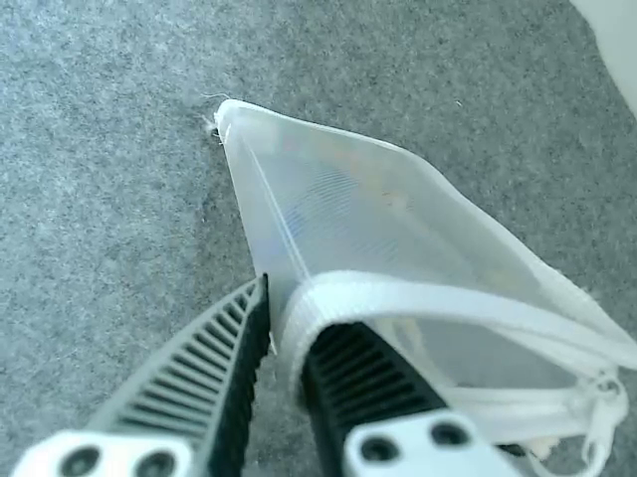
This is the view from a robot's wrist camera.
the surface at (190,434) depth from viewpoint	7.7 cm
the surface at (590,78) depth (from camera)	33.6 cm
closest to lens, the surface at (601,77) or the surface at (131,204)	the surface at (131,204)
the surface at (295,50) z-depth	28.2 cm
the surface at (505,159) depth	31.3 cm
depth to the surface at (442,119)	30.2 cm
